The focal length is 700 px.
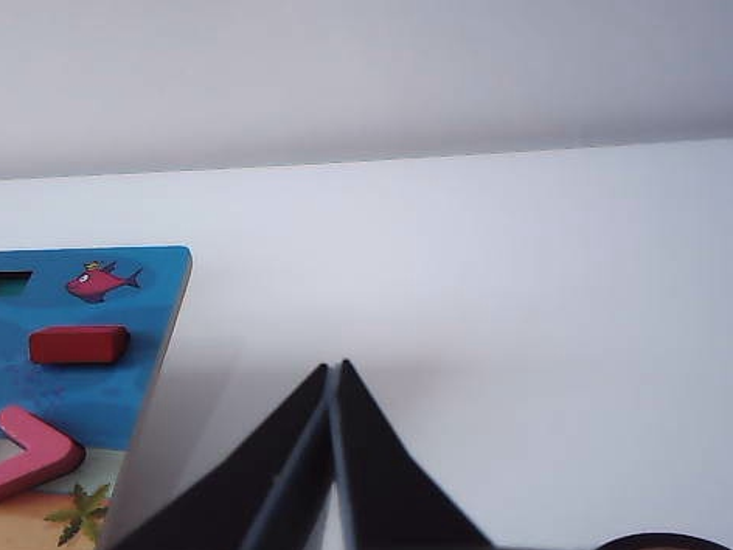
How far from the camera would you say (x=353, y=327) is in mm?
399

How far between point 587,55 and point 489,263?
0.235 m

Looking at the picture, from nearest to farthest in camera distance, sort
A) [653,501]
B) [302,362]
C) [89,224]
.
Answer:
[653,501] → [302,362] → [89,224]

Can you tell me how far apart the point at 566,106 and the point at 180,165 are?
340 mm

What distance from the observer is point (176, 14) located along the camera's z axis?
0.566 metres

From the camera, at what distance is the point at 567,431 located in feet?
1.050

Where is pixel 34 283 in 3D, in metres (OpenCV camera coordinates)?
(-0.157, 0.004, 0.339)

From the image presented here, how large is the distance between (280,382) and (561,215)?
24.7cm

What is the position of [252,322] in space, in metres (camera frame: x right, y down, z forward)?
(-0.066, 0.027, 0.412)

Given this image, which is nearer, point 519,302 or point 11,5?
point 519,302

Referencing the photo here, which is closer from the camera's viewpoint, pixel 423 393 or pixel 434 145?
pixel 423 393

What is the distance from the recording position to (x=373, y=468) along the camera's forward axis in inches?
3.20

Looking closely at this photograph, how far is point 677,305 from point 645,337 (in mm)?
39

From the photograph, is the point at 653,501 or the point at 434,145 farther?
the point at 434,145

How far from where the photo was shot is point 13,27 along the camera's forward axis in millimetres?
575

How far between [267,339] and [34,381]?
0.129 metres

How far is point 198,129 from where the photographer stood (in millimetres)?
614

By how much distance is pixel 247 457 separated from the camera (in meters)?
0.086

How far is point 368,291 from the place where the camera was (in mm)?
430

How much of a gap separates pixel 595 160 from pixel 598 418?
1.013 ft

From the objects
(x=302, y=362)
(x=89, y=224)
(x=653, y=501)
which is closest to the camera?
(x=653, y=501)

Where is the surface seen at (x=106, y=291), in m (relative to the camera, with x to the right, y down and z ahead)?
(-0.121, 0.007, 0.330)

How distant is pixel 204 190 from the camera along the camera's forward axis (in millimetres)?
584
